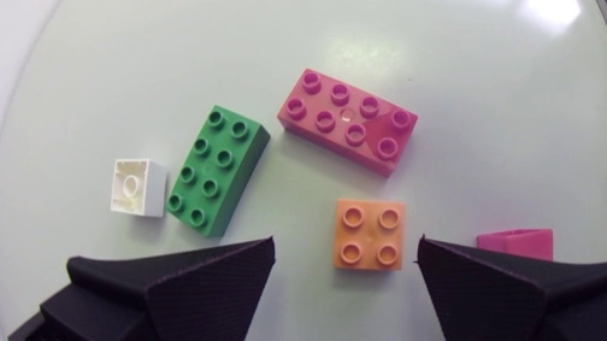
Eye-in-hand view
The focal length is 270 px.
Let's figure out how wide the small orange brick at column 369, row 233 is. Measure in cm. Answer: About 3.0 cm
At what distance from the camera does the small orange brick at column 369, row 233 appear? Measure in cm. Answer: About 11.8 cm
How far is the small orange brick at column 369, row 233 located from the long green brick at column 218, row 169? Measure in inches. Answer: About 3.1 in
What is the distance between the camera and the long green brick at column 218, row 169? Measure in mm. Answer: About 125 mm
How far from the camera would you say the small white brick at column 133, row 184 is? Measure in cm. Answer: About 12.3 cm
